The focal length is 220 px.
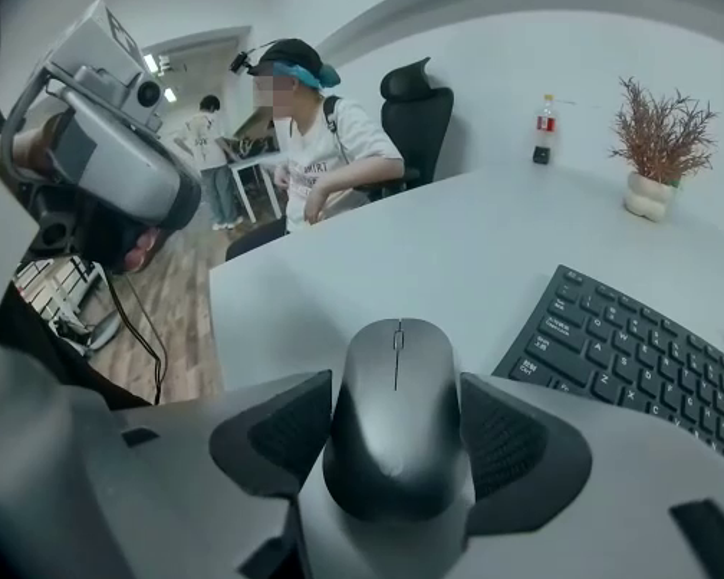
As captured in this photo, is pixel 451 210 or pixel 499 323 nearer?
pixel 499 323

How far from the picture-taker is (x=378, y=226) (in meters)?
0.28

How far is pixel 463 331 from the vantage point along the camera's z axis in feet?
0.46

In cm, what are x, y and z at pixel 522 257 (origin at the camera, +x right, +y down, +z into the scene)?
(16.2, -3.1, 18.3)

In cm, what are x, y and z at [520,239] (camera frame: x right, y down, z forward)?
(18.5, -5.8, 20.9)

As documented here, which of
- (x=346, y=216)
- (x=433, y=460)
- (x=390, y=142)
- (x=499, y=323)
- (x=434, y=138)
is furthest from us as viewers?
(x=434, y=138)

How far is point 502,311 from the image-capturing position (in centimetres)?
14.3

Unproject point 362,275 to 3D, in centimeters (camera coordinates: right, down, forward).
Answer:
(0.0, -1.4, 20.6)

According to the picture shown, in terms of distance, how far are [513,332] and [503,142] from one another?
35.38 inches

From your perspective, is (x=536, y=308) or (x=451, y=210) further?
(x=451, y=210)

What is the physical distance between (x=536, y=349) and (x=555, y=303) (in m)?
0.04

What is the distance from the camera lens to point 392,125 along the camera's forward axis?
90.7 cm

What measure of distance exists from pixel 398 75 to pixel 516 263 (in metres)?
1.10

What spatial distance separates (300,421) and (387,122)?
4.136 ft

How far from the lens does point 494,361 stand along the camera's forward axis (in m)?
0.12

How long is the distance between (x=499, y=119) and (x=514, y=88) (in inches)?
5.42

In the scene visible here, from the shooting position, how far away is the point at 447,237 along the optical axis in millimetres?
235

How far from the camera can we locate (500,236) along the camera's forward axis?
0.721 feet

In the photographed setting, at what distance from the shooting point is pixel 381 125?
102.0 centimetres

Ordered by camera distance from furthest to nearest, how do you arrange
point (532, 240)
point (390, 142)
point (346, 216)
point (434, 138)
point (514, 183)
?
point (434, 138)
point (390, 142)
point (514, 183)
point (346, 216)
point (532, 240)

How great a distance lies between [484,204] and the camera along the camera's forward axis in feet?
0.97

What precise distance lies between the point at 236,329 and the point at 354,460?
0.485 feet

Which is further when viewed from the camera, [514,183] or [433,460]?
[514,183]
